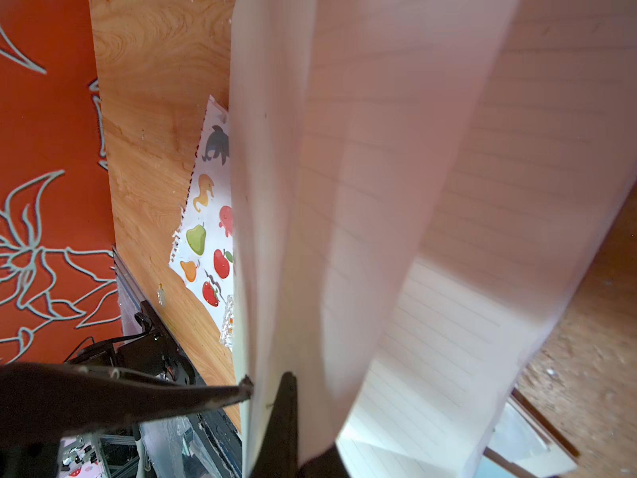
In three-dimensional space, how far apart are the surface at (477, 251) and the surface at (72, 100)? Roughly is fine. 67 centimeters
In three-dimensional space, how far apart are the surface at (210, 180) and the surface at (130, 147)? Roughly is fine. 26 centimeters
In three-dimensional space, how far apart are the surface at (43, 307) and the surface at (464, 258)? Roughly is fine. 78 centimeters
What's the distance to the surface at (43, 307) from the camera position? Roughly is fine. 53 centimeters
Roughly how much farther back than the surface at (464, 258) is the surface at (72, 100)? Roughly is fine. 34 centimeters
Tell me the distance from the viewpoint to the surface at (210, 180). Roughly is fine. 24 centimeters
